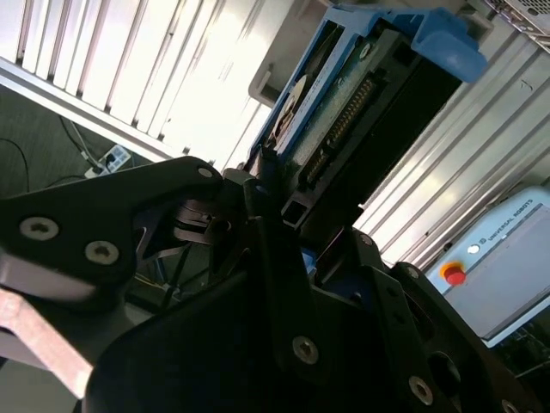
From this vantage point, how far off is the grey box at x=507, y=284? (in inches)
22.2 in

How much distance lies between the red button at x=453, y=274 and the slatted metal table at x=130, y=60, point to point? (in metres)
0.557 m

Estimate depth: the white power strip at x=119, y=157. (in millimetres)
1396 mm

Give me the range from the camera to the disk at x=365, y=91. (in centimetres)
10.3 cm

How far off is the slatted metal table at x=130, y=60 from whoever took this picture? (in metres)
0.439 m

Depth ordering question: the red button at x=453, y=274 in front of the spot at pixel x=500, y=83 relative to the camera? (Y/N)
N

